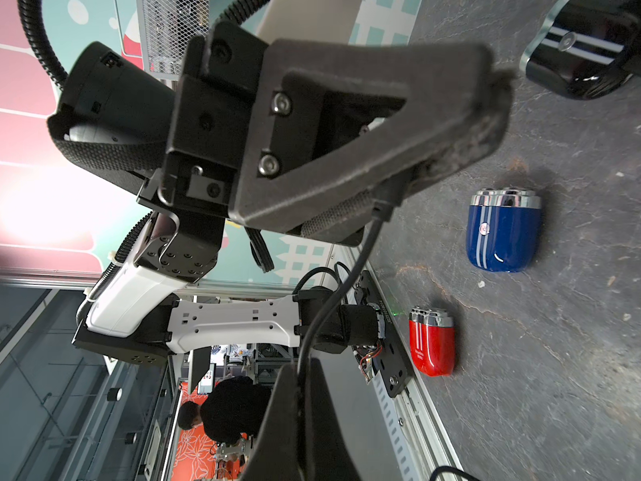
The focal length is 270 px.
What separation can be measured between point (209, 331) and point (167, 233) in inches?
8.40

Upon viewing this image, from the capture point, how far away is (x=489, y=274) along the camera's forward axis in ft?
0.949

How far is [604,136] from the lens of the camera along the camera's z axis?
208 millimetres

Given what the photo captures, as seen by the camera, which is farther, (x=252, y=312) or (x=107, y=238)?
(x=107, y=238)

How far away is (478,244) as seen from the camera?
0.265 metres

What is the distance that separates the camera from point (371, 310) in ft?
1.540

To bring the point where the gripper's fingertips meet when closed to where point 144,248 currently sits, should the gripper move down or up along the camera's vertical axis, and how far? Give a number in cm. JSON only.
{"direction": "up", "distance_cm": 4.2}

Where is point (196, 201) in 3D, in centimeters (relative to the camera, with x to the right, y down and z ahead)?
(-5.7, -1.7, 11.7)

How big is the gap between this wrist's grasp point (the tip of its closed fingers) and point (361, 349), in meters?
0.420

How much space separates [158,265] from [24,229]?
0.698m

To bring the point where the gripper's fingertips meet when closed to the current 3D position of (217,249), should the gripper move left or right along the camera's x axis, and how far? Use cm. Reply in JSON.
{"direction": "left", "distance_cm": 7.8}

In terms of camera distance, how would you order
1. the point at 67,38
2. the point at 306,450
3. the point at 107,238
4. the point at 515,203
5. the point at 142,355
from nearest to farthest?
the point at 306,450 → the point at 515,203 → the point at 142,355 → the point at 67,38 → the point at 107,238

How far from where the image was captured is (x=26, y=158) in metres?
0.518

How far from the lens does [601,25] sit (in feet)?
0.606

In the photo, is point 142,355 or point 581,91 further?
point 142,355

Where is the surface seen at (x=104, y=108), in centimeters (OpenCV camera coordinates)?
(-11.6, -6.6, 13.2)

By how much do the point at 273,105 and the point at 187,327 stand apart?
1.203 feet

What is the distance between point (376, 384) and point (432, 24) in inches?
21.50

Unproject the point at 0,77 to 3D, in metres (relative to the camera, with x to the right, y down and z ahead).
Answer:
(-0.594, -0.282, 0.438)

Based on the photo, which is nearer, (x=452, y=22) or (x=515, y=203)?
(x=515, y=203)

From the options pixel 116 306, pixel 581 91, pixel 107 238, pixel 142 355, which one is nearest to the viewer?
pixel 581 91

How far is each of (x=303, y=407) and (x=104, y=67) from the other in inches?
6.96

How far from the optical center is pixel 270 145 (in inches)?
3.71

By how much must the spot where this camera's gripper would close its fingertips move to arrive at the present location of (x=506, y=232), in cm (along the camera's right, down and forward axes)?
(16.5, -5.5, 14.8)

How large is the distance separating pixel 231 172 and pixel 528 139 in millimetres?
277

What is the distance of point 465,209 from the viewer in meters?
0.325

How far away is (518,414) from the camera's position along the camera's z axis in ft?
0.828
